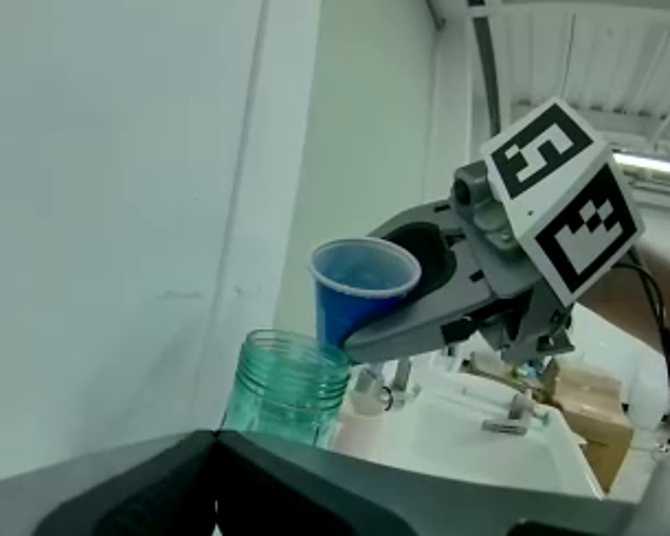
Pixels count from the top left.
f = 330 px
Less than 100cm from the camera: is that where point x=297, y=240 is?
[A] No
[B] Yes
B

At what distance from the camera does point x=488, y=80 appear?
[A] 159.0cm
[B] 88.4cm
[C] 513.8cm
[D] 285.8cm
D

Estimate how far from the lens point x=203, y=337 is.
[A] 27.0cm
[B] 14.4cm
A

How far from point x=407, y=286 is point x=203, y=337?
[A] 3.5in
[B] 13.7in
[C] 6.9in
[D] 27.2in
C

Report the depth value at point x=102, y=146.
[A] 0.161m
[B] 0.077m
A

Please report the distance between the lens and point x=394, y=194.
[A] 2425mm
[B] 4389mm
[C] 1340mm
C

